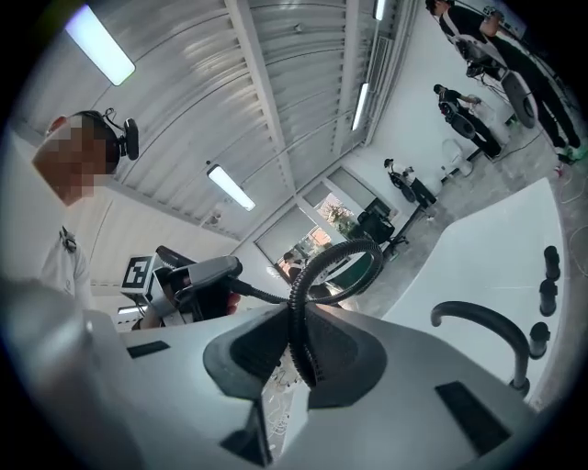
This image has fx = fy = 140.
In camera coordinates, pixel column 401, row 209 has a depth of 322.4cm.
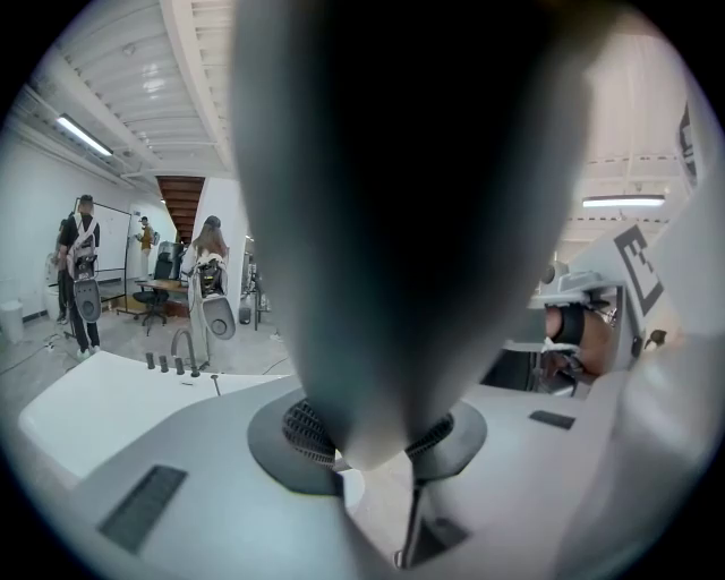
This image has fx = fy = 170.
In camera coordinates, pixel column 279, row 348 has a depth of 211.8cm.
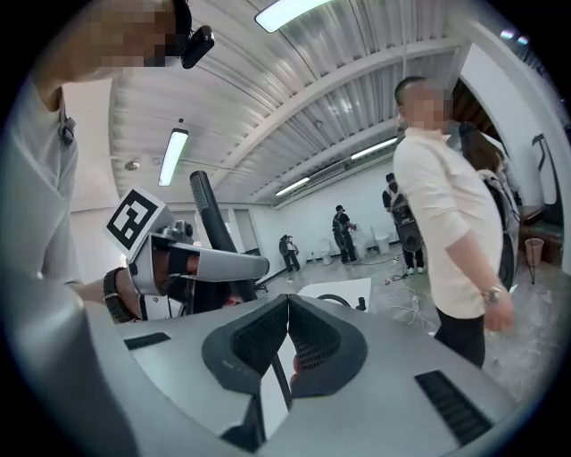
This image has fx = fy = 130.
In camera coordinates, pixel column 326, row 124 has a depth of 194.5cm.
